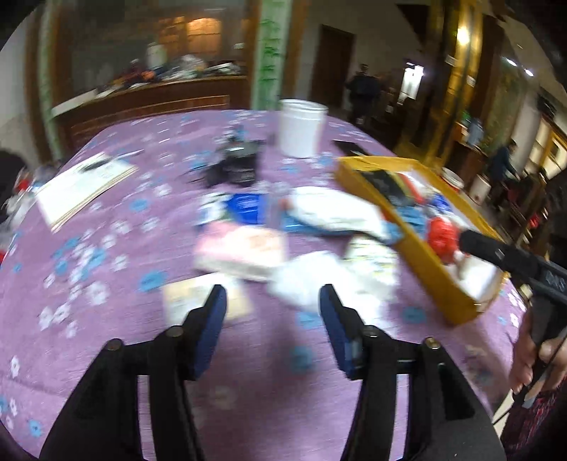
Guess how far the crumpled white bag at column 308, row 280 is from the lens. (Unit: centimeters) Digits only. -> 16.7
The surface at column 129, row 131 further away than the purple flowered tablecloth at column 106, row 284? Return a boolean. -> true
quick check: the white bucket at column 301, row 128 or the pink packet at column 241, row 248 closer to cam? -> pink packet
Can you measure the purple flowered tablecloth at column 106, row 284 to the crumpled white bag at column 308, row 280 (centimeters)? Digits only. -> 20.0
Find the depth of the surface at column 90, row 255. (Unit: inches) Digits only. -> 7.5
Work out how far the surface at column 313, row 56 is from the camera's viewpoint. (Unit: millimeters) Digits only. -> 3518
